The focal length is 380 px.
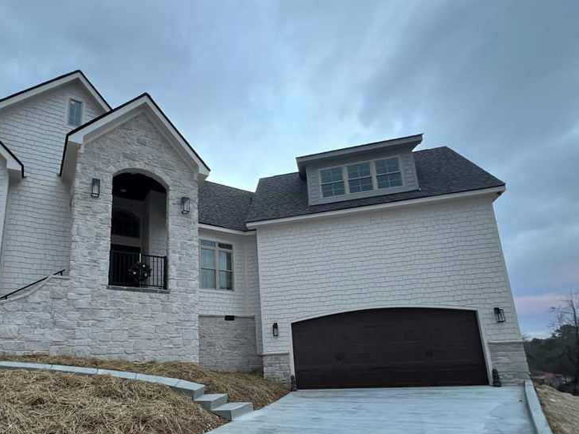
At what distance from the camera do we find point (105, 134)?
383 inches

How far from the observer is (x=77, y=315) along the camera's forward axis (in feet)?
25.8

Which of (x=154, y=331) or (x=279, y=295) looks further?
(x=279, y=295)

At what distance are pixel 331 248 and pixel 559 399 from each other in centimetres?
645

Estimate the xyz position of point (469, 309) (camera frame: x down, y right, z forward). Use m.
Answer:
(2.56, 4.85, 11.20)

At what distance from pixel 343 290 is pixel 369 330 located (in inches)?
51.9

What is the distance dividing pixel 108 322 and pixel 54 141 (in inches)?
247

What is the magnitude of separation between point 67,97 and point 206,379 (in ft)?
33.0

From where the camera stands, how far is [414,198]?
12.0 meters

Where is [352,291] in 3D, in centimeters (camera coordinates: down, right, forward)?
(224, 180, 1160)

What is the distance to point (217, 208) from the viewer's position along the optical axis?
44.3 ft

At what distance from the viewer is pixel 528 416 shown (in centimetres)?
650

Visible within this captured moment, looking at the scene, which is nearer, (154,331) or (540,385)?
(154,331)

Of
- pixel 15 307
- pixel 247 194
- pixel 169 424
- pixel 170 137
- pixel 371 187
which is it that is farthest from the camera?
pixel 247 194

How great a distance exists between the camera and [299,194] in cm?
1389

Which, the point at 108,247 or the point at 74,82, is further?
the point at 74,82

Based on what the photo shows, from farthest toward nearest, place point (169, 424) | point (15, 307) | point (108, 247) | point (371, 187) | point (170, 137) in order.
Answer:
point (371, 187), point (170, 137), point (108, 247), point (15, 307), point (169, 424)

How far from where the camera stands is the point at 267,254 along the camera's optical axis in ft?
40.4

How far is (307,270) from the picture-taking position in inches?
473

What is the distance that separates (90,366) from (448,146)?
13731mm

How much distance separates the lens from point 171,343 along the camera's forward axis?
9.11 metres

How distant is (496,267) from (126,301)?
32.6ft

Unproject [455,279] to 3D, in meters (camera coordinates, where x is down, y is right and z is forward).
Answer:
(1.79, 4.57, 11.45)
